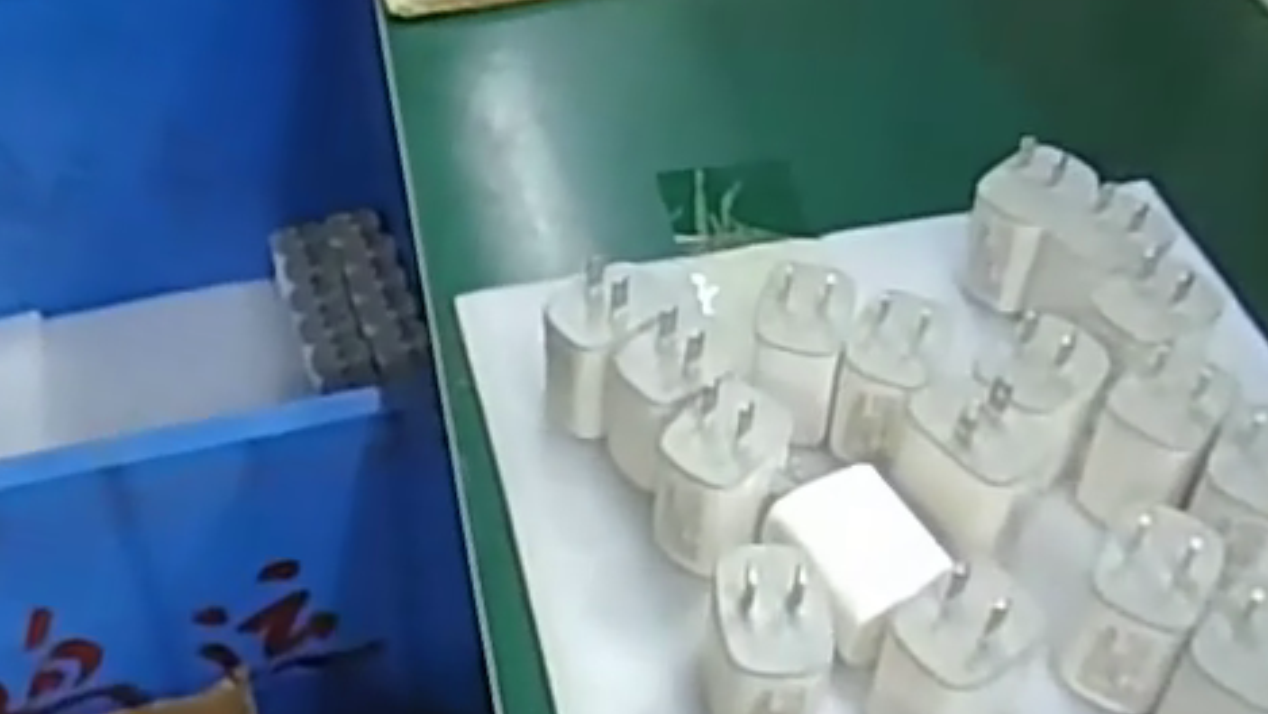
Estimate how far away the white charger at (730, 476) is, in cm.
46.6
